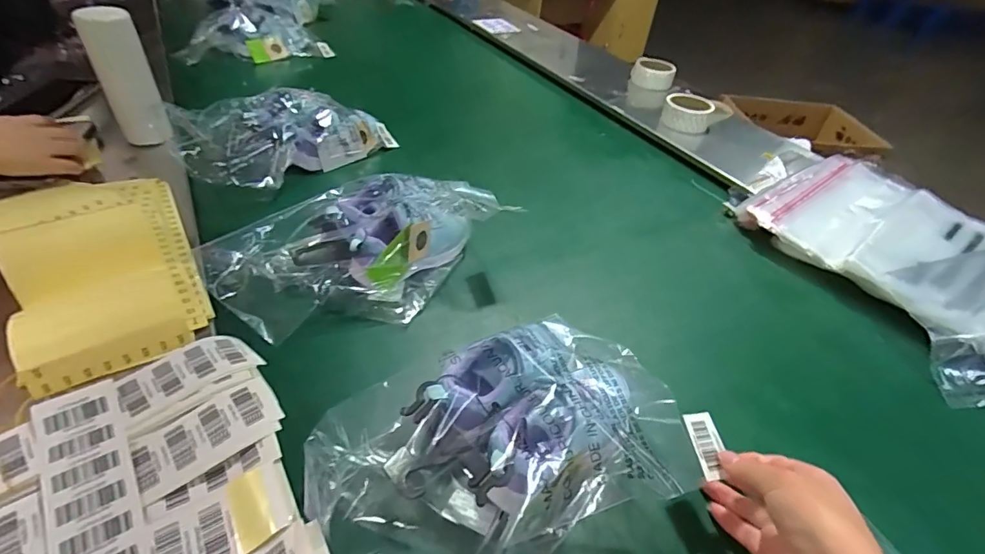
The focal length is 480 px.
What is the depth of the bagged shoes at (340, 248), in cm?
55.1
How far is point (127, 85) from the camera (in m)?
0.602
